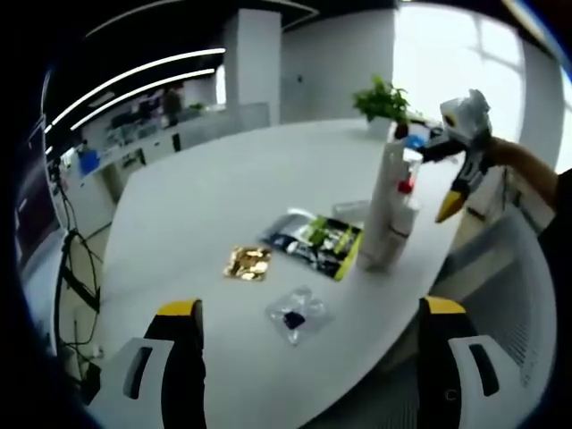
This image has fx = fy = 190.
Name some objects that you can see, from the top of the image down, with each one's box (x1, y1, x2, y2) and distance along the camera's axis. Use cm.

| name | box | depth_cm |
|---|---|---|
| green potted plant | [353, 75, 409, 140] | 82.6 |
| white bottle | [357, 142, 404, 270] | 21.1 |
| white bottle | [377, 189, 420, 271] | 19.5 |
| gold foil packet | [223, 247, 272, 281] | 27.9 |
| clear plastic bag | [265, 286, 332, 346] | 21.3 |

